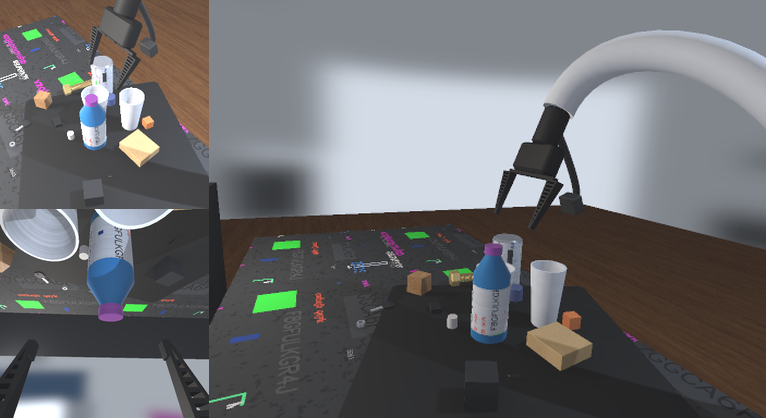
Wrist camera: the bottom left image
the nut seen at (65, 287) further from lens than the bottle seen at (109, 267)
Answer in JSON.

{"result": true}

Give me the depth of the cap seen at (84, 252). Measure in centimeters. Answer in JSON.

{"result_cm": 25.7}

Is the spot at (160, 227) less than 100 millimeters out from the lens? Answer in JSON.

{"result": false}

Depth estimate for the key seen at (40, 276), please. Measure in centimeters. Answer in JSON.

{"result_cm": 34.9}

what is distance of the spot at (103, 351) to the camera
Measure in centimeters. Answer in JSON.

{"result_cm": 65.0}

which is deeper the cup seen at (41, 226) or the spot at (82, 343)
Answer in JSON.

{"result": "spot at (82, 343)"}

